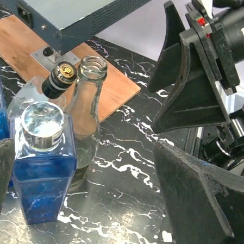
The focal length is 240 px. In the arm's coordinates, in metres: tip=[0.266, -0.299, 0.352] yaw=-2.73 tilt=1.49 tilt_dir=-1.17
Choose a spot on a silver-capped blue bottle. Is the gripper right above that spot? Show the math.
Silver-capped blue bottle: pixel (43, 171)
Spot straight below the gripper: (54, 230)
Gap right in the picture ≈ -0.025 m
Gap up in the picture ≈ 0.011 m
Picture right, in the arm's axes = (cos(yaw), sin(yaw)) = (cos(-2.73), sin(-2.73)) = (-0.916, -0.400)
Picture up, in the arm's axes = (-sin(yaw), cos(yaw)) = (0.400, -0.916)
Move = gap right × picture right + gap up × picture up = -0.025 × (-0.916, -0.400) + 0.011 × (0.400, -0.916) = (0.027, 0.000) m
Goal = tip + move = (0.266, -0.299) + (0.027, 0.000) = (0.293, -0.299) m
Length of the move = √(0.027² + 0.000²) = 0.027 m
Lined up (within 0.02 m)? 0.027 ≥ 0.02, so no
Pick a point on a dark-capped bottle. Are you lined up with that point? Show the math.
Dark-capped bottle: pixel (58, 78)
Spot straight below the gripper: (54, 230)
Gap right in the picture ≈ -0.020 m
Gap up in the picture ≈ 0.120 m
Picture right, in the arm's axes = (cos(yaw), sin(yaw)) = (cos(-2.73), sin(-2.73)) = (-0.916, -0.400)
Picture up, in the arm's axes = (-sin(yaw), cos(yaw)) = (0.400, -0.916)
Move = gap right × picture right + gap up × picture up = -0.020 × (-0.916, -0.400) + 0.120 × (0.400, -0.916) = (0.066, -0.102) m
Goal = tip + move = (0.266, -0.299) + (0.066, -0.102) = (0.332, -0.401) m
Length of the move = √(0.066² + (-0.102)²) = 0.121 m
Lined up (within 0.02 m)? 0.121 ≥ 0.02, so no
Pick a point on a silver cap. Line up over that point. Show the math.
Silver cap: pixel (43, 123)
Spot straight below the gripper: (54, 230)
Gap right in the picture ≈ -0.028 m
Gap up in the picture ≈ 0.029 m
Picture right, in the arm's axes = (cos(yaw), sin(yaw)) = (cos(-2.73), sin(-2.73)) = (-0.916, -0.400)
Picture up, in the arm's axes = (-sin(yaw), cos(yaw)) = (0.400, -0.916)
Move = gap right × picture right + gap up × picture up = -0.028 × (-0.916, -0.400) + 0.029 × (0.400, -0.916) = (0.037, -0.015) m
Goal = tip + move = (0.266, -0.299) + (0.037, -0.015) = (0.303, -0.314) m
Length of the move = √(0.037² + (-0.015)²) = 0.040 m
Lined up to begin with (within 0.02 m)? 0.040 ≥ 0.02, so no
